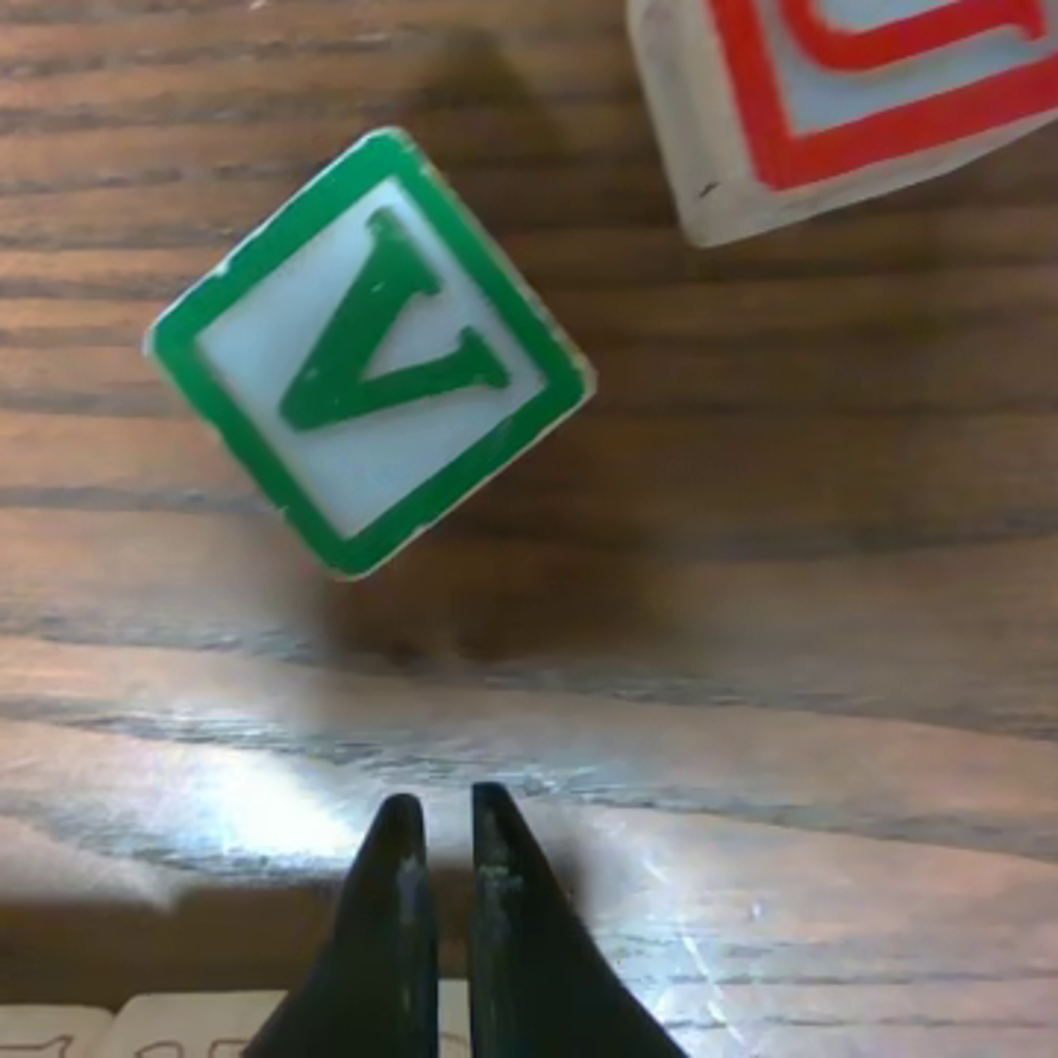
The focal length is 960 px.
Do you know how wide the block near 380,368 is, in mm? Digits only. 29
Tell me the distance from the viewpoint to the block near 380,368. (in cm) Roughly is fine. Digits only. 8
